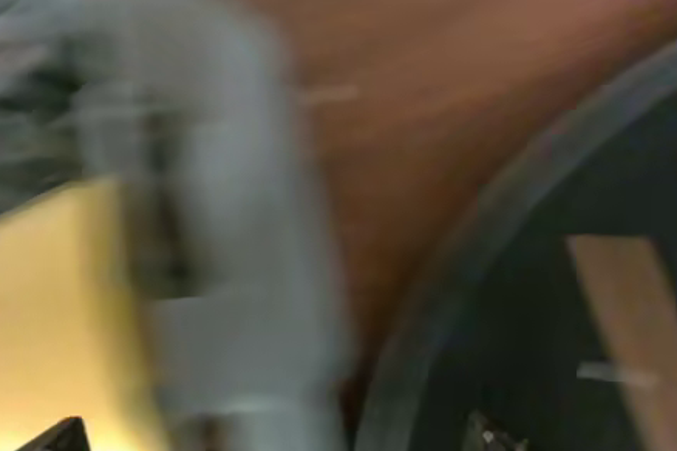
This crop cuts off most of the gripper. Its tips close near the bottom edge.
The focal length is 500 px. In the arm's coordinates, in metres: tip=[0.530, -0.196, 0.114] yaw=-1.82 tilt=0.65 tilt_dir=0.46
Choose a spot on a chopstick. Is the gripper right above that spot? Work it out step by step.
Chopstick: at (651, 349)
Spot straight below the gripper: (396, 365)
Gap right in the picture ≈ 0.078 m
Gap up in the picture ≈ 0.010 m
Picture right, in the arm's axes = (cos(yaw), sin(yaw)) = (cos(-1.82), sin(-1.82)) = (-0.247, -0.969)
Picture up, in the arm's axes = (-sin(yaw), cos(yaw)) = (0.969, -0.247)
Move = gap right * picture right + gap up * picture up = 0.078 * (-0.247, -0.969) + 0.010 * (0.969, -0.247) = (-0.010, -0.078) m
New position = tip + move = (0.530, -0.196) + (-0.010, -0.078) = (0.520, -0.274) m
Length of the move = sqrt((-0.010)^2 + (-0.078)^2) = 0.079 m
Lined up (within 0.02 m)? 0.079 >= 0.02, so no
